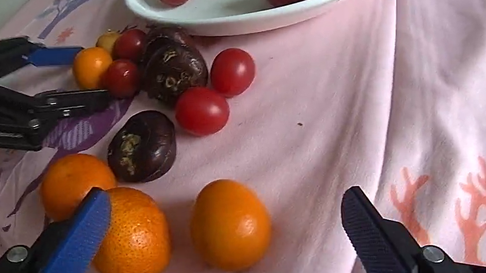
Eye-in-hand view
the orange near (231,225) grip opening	0.03m
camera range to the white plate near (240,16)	0.20m
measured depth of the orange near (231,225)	0.11m
